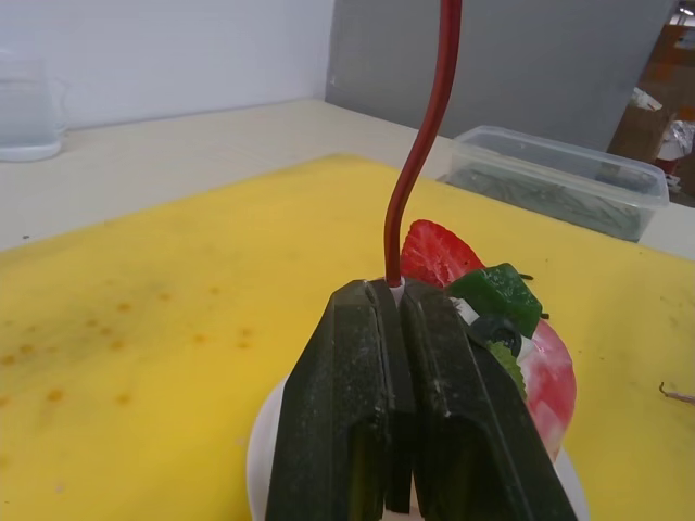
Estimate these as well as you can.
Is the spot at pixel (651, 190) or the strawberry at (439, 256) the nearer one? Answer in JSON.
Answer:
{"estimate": "strawberry at (439, 256)"}
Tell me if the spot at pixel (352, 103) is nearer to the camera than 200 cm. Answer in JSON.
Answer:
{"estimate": true}
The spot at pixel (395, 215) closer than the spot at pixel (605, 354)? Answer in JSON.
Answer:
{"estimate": true}
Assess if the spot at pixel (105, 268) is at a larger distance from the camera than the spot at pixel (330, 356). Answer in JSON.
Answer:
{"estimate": true}
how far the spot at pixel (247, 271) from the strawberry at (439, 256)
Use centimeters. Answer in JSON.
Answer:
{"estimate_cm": 16.6}
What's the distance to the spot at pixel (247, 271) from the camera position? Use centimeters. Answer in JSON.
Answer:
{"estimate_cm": 27.5}
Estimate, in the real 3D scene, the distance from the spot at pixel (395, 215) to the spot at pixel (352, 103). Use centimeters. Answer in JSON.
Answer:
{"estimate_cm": 84.5}
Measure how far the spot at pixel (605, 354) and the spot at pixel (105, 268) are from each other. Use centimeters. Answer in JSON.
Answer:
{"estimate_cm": 29.8}
